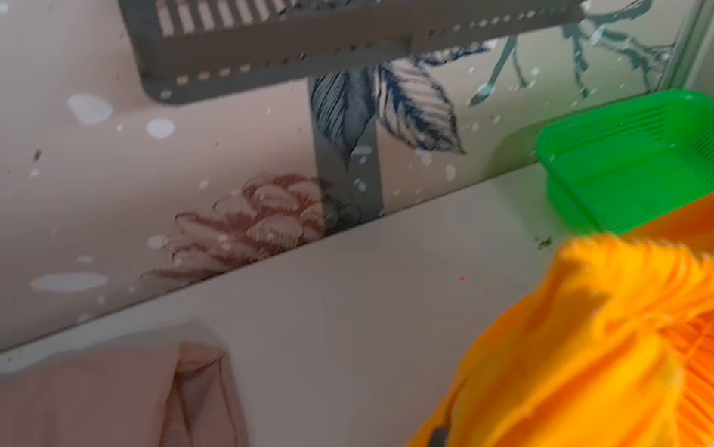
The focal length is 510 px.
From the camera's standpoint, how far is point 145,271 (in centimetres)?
67.7

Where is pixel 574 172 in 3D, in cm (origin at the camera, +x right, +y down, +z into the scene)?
(34.8, -7.5, 76.2)

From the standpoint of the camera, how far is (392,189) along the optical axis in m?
0.750

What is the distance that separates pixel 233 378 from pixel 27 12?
0.372 m

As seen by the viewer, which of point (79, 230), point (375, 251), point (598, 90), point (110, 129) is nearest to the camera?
point (110, 129)

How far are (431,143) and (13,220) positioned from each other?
1.520 feet

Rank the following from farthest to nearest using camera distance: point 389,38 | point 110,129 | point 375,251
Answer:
point 375,251 → point 110,129 → point 389,38

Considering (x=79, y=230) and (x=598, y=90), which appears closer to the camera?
(x=79, y=230)

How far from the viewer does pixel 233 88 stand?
0.383m

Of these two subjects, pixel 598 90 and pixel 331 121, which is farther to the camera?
pixel 598 90

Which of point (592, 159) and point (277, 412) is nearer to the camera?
point (277, 412)

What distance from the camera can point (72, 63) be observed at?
500 millimetres

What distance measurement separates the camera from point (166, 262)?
0.680 meters

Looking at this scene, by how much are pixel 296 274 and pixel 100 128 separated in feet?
0.875

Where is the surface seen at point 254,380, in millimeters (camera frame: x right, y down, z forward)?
(-101, 153, 608)

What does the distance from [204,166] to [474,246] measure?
353 mm

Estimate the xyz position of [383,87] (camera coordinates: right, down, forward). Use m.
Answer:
(0.036, -0.160, 0.635)

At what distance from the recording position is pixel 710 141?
0.754m

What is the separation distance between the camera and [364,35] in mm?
385

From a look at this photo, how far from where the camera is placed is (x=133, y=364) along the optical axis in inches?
22.80

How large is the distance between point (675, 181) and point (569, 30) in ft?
1.003

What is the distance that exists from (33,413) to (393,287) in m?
0.362

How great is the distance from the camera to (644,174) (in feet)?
2.534
